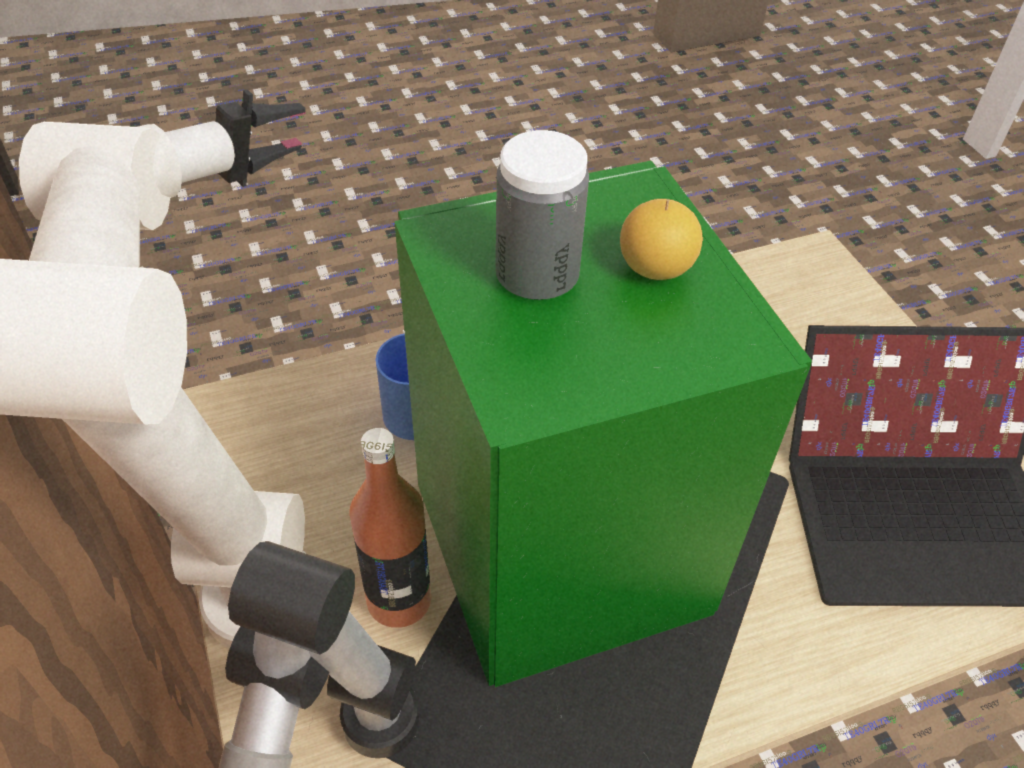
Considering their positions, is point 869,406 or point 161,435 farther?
point 869,406

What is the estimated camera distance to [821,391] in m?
1.208

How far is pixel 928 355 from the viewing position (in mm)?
1191

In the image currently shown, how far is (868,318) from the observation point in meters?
1.445

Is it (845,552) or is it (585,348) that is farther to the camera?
(845,552)

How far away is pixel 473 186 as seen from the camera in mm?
3170

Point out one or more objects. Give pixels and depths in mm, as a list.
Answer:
- bottle [390,537]: 952 mm
- laptop [913,465]: 1248 mm

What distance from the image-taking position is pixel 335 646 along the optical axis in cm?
73.5

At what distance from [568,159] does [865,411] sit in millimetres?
655

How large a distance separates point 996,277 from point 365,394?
2.356 metres

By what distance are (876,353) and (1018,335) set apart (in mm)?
176

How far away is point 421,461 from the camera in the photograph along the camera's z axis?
1135mm

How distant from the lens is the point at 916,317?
2.803 metres

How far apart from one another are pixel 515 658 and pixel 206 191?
2.514 m

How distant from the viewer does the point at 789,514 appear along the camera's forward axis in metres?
1.207

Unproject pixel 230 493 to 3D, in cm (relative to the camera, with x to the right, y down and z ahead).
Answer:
(-25.0, 9.7, 84.4)

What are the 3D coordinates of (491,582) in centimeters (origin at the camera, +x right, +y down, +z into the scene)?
(-1.9, 18.3, 87.9)

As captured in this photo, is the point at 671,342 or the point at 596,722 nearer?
the point at 671,342
